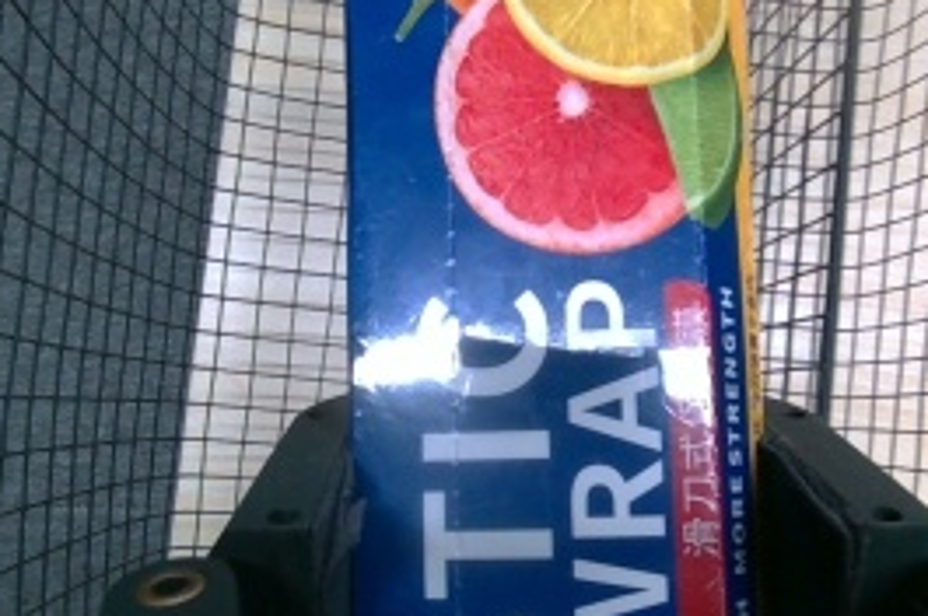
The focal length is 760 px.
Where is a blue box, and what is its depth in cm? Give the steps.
Position in the image: (544, 418)
Edge pixels: (350, 404), (749, 400)
Size in pixels = √((749 − 350)² + (404 − 400)²) = 399 px
Physical size ≈ 4.4 cm
Distance from the camera = focal length × physical size ÷ size in pixels = 760 × 4.4 ÷ 399 = 8.4 cm
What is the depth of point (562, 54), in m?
0.09
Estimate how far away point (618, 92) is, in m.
0.08
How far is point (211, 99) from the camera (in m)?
0.29
